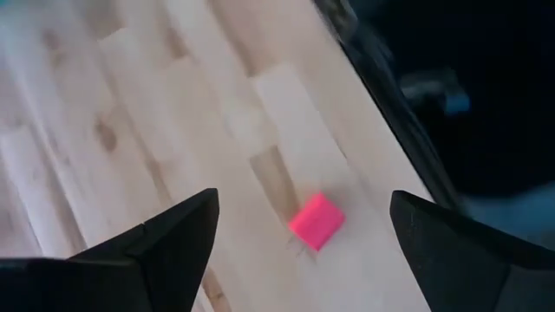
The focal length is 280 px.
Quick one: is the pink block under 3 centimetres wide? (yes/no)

no

